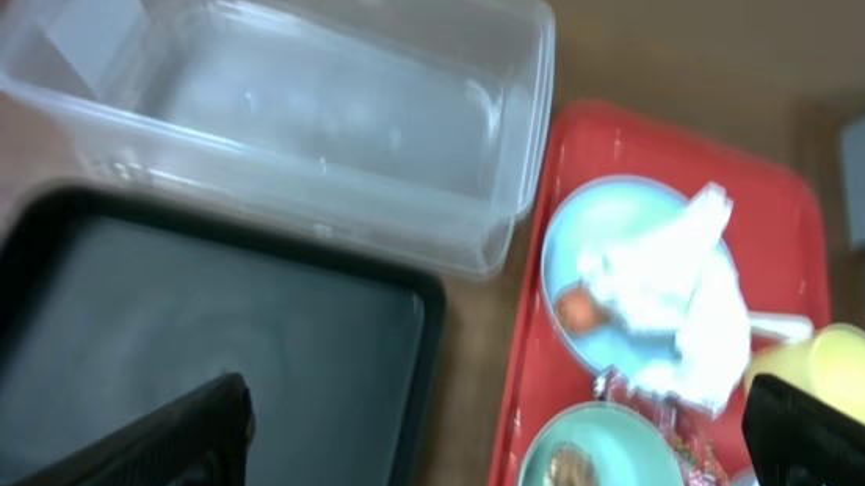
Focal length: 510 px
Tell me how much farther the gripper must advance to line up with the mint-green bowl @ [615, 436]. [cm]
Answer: 18.4 cm
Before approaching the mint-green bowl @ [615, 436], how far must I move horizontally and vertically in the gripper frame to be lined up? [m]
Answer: 0.080 m to the right, then 0.223 m down
